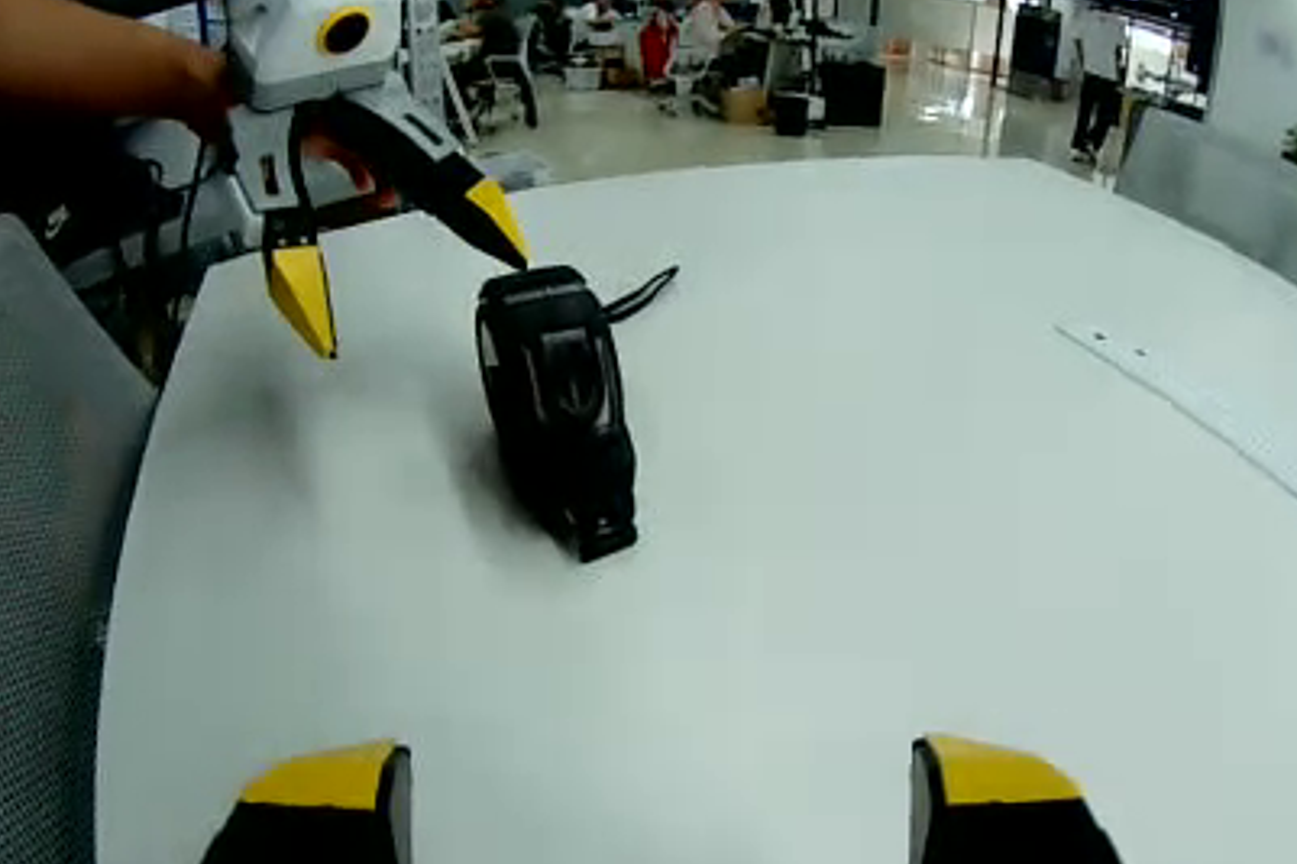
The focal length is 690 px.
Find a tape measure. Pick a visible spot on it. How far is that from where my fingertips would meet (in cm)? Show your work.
Where the fingertips would meet: at (684, 737), depth ≈ 12.5 cm
Tape measure: at (564, 402), depth ≈ 24.5 cm
Ahead = object depth - fingertip depth = 24.5 - 12.5 = 12.0 cm
Right of the fingertips ≈ -4.0 cm
Down from the fingertips ≈ -7.0 cm
Distance = √(ahead² + right² + down²) = √(12.0² + (-4.0)² + (-7.0)²) = 14.5 cm
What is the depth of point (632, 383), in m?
0.354
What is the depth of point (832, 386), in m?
0.354
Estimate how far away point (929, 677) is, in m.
0.206
